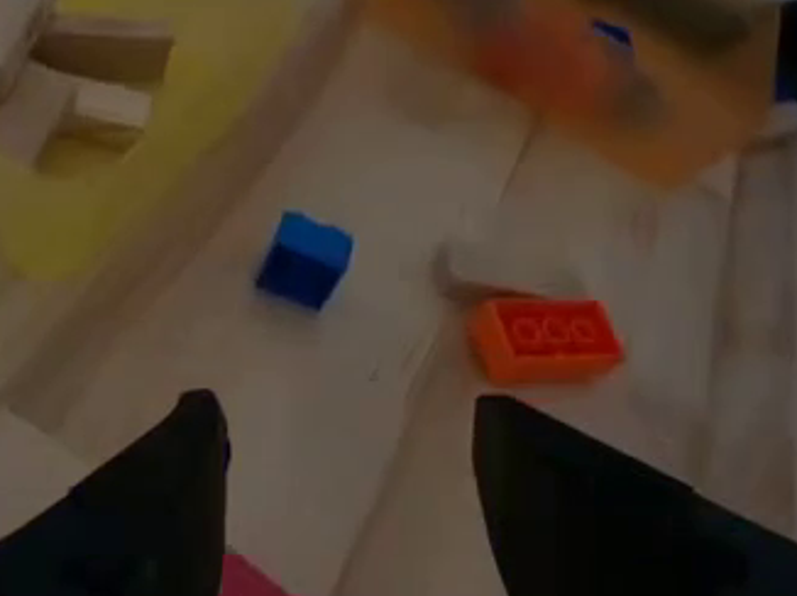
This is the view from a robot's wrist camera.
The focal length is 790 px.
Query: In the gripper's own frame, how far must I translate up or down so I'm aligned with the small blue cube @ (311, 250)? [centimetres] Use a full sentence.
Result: For the arm to point straight at the small blue cube @ (311, 250), its up/down shift in the gripper frame is 3.7 centimetres down.
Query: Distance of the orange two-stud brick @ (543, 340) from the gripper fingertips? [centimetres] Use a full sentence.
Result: Distance from the claw tips to the orange two-stud brick @ (543, 340) is estimated at 26.4 centimetres.
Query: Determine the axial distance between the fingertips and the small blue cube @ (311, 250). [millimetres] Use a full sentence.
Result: Depth-wise, along the approach, the small blue cube @ (311, 250) lies in front of the fingers by 213 millimetres.
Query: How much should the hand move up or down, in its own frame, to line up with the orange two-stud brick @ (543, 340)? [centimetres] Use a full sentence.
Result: The TCP, moving up or down in the tool frame to center on the orange two-stud brick @ (543, 340), needs to go 8.3 centimetres down.
